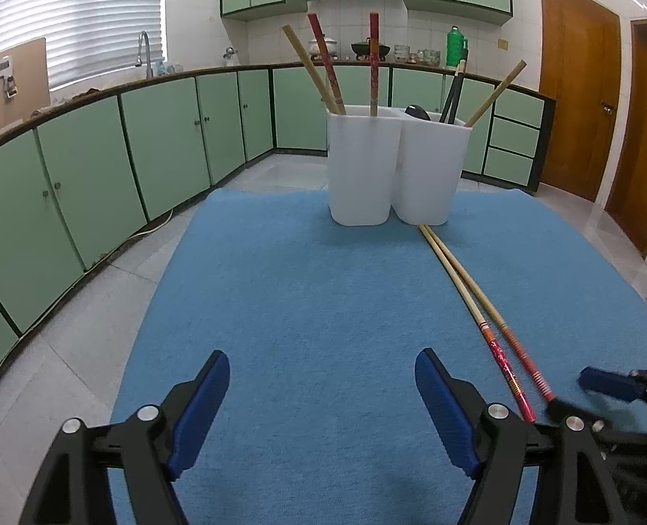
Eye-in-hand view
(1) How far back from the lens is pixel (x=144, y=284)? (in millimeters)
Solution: 1014 mm
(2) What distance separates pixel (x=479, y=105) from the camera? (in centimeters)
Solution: 156.4 cm
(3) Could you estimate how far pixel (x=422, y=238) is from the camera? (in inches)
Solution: 11.7 in
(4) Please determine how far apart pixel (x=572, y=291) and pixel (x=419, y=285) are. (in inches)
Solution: 7.2 in
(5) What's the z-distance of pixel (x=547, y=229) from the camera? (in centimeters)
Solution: 32.9 cm
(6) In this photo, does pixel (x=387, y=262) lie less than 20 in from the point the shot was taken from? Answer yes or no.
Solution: Yes
